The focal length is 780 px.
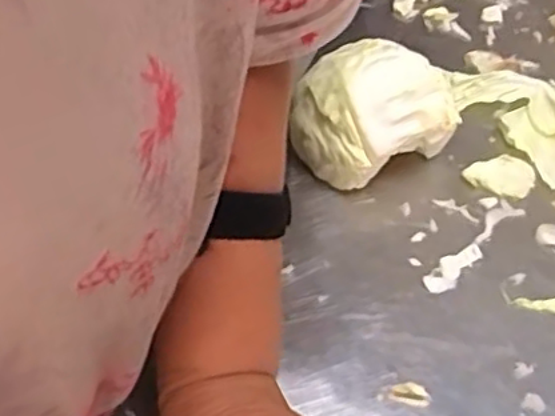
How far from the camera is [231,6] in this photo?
221 mm

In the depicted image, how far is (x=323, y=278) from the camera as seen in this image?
1.420 ft

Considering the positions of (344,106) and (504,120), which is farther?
(504,120)

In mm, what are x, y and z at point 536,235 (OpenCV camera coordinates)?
(150, 16, 455)

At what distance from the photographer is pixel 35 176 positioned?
0.167 meters

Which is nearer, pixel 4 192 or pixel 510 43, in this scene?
pixel 4 192

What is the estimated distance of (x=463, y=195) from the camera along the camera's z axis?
472 mm

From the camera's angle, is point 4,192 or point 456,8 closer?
point 4,192

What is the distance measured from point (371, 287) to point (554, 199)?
5.15 inches

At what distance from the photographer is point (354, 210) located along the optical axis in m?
0.465

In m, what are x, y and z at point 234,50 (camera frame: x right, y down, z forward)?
(-0.013, -0.048, 0.233)

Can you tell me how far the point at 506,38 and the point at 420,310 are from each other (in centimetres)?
25.7

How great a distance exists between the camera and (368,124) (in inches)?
17.53

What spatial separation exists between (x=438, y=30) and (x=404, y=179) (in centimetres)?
15.6

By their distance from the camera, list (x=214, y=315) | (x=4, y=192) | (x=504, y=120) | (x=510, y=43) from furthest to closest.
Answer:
(x=510, y=43) → (x=504, y=120) → (x=214, y=315) → (x=4, y=192)

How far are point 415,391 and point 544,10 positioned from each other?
34.1 centimetres

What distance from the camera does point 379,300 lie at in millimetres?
420

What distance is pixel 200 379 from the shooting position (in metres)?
0.327

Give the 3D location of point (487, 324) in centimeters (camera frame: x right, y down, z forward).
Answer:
(11.0, 6.1, 41.3)

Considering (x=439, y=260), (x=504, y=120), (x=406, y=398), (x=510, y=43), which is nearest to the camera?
(x=406, y=398)

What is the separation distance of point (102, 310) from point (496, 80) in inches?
15.16

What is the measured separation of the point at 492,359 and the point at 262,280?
13.9cm

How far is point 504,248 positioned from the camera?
0.445m
